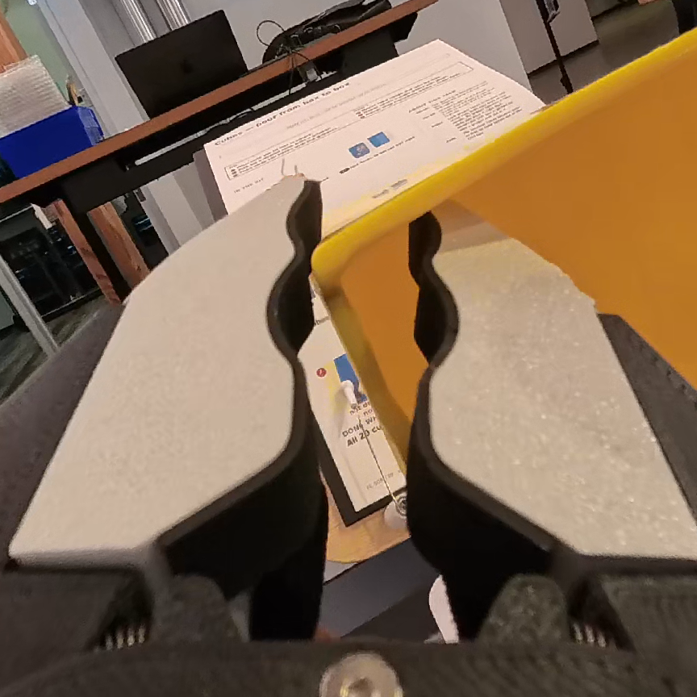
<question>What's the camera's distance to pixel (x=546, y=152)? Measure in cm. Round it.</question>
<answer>19</answer>
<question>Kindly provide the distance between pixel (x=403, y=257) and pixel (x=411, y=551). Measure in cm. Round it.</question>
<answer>53</answer>
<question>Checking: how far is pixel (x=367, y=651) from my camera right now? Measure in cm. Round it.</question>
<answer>6</answer>
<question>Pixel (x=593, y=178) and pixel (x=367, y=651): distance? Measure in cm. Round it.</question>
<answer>18</answer>
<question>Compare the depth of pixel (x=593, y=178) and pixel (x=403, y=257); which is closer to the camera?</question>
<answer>pixel (x=403, y=257)</answer>
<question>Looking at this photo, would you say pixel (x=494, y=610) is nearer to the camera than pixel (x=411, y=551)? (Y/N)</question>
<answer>Y</answer>
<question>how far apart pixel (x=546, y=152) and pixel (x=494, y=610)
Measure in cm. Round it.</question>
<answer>16</answer>
